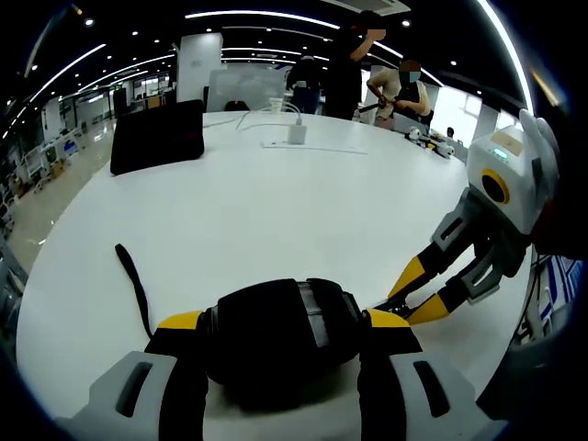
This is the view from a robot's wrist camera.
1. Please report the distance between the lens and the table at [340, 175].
around 15 in
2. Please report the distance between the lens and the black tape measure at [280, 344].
around 3 in
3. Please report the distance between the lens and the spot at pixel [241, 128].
around 23 in
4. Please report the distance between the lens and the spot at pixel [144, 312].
around 5 in
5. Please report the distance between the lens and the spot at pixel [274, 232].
around 9 in
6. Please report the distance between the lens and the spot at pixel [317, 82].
around 87 in
